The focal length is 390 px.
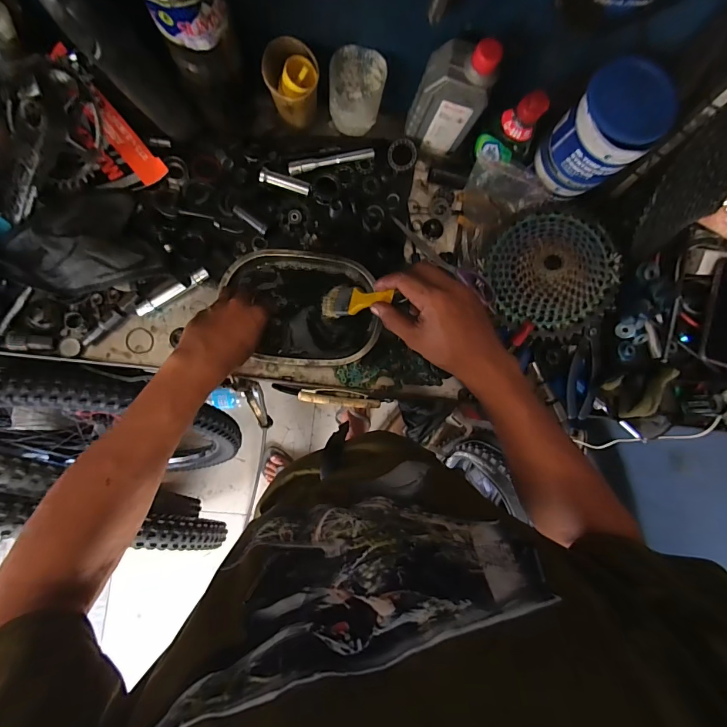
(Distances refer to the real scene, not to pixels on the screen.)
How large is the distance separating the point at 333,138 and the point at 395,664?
0.615 m

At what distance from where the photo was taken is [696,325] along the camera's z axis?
57.1 centimetres

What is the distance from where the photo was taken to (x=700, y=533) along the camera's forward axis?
83.4 centimetres

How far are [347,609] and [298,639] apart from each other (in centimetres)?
3.4

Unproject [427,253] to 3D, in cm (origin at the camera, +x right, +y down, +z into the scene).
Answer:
(9.5, -16.5, 58.3)

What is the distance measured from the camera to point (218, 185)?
0.547 m

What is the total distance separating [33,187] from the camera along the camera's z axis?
470mm

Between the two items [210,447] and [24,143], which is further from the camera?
[210,447]

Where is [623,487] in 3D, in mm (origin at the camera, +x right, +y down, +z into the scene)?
(659, 313, 986)

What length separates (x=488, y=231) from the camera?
0.590 meters

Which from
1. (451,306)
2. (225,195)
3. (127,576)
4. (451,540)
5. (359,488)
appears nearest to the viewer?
(451,540)

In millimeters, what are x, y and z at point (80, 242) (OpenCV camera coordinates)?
(-354, -151, 488)

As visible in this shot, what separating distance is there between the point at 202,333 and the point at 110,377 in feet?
1.567

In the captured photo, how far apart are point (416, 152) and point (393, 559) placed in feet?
1.744

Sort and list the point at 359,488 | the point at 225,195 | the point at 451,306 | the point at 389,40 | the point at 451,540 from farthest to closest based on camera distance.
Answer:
the point at 225,195 > the point at 389,40 > the point at 359,488 > the point at 451,306 > the point at 451,540

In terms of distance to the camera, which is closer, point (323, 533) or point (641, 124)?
point (323, 533)

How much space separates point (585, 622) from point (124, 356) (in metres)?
0.569

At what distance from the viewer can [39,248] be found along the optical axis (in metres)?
0.497

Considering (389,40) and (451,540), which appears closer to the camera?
(451,540)

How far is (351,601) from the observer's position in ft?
0.817

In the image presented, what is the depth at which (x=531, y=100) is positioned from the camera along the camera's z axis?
0.457 metres

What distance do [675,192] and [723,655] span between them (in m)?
0.492

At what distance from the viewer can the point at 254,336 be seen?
44.7 centimetres
